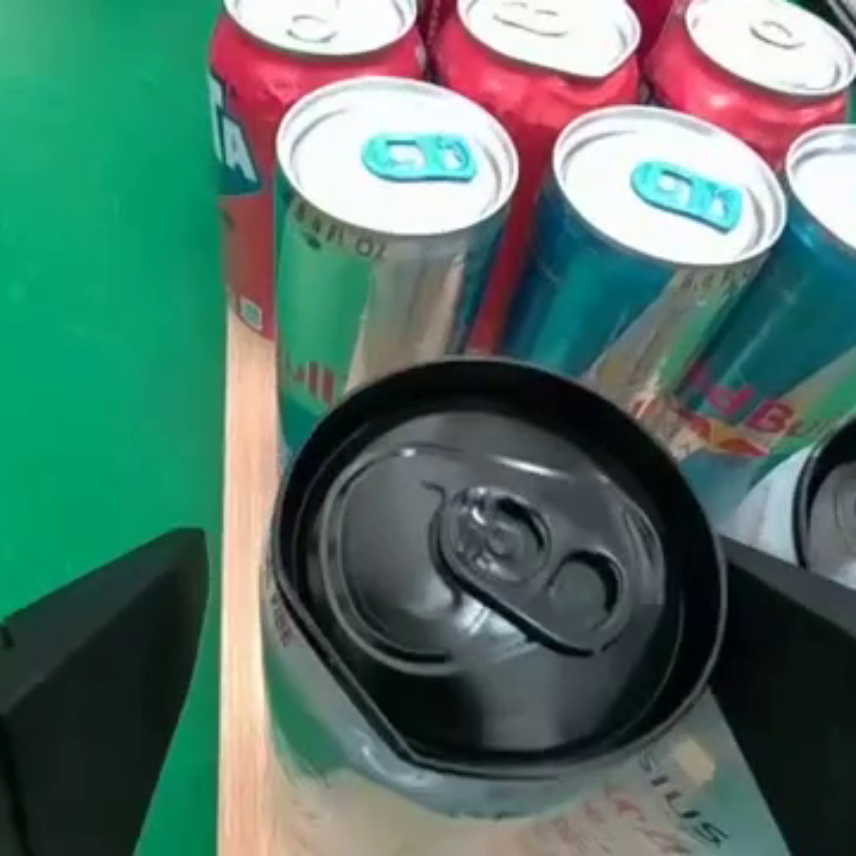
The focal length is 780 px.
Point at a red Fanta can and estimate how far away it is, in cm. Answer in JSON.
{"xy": [752, 67], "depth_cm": 21.9}
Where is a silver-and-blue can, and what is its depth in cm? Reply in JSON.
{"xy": [662, 203], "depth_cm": 16.3}
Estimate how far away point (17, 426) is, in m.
0.32
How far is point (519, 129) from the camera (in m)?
0.22
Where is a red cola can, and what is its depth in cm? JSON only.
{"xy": [291, 46], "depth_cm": 20.3}
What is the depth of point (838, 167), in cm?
17.6
